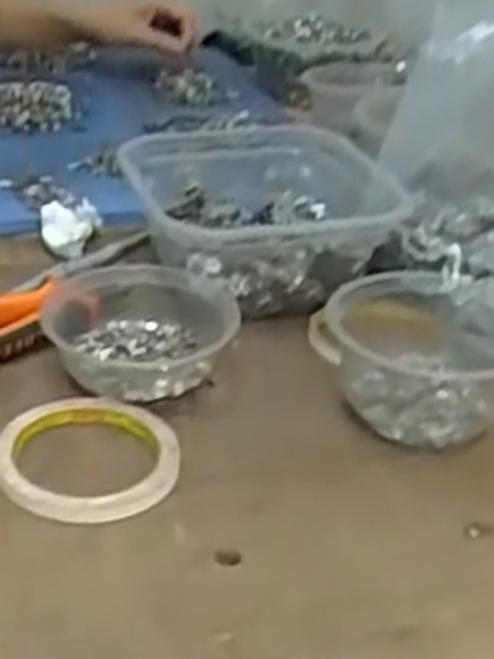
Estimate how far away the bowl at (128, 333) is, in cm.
64.9
